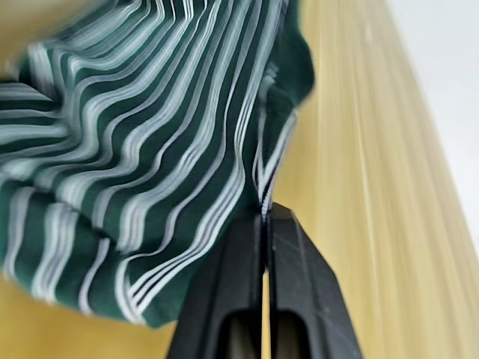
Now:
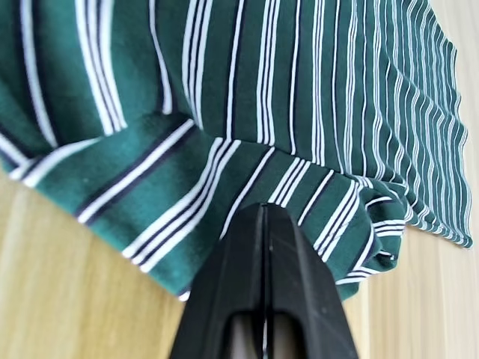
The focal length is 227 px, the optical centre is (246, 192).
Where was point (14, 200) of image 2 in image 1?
out of view
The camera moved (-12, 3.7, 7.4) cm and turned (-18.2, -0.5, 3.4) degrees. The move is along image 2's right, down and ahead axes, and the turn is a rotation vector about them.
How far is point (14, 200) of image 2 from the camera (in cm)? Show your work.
In image 1: out of view, so can't triangulate
Estimated depth: about 7.1 cm
